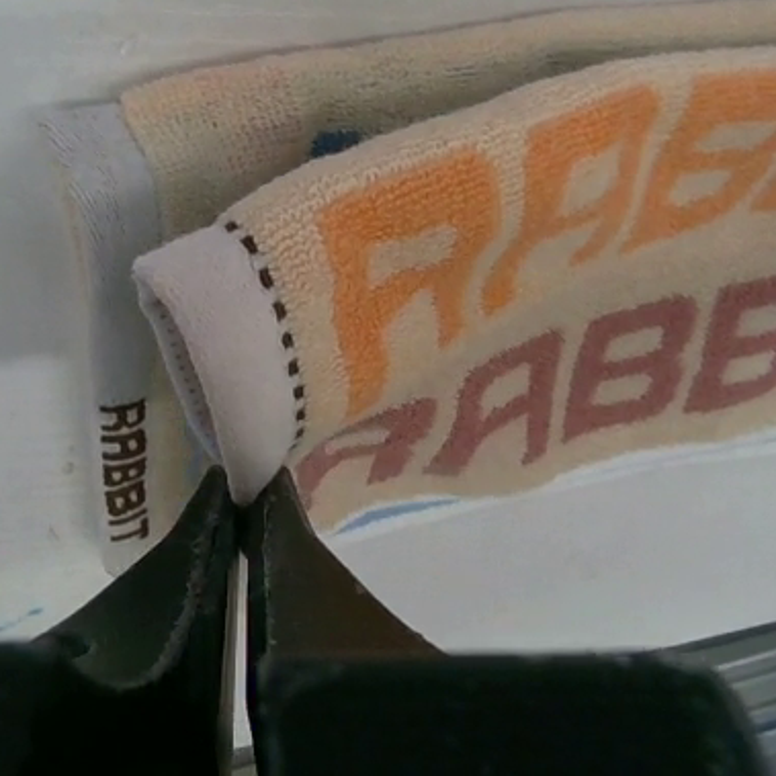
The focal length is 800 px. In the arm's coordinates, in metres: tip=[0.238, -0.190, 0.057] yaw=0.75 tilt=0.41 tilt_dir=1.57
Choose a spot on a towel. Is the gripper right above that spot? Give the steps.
Towel: at (154, 162)
Going straight down, the gripper lands at: (202, 346)
Error right in the picture ≈ -0.009 m
Error up in the picture ≈ 0.049 m
Picture right, in the arm's axes = (cos(yaw), sin(yaw)) = (cos(0.75), sin(0.75)) = (0.732, 0.682)
Picture up, in the arm's axes = (-sin(yaw), cos(yaw)) = (-0.682, 0.732)
Move = error right × picture right + error up × picture up = -0.009 × (0.732, 0.682) + 0.049 × (-0.682, 0.732) = (-0.040, 0.030) m
Goal = tip + move = (0.238, -0.190) + (-0.040, 0.030) = (0.198, -0.160) m
Length of the move = √((-0.040)² + 0.030²) = 0.050 m
Lined up (within 0.02 m)? 0.050 ≥ 0.02, so no
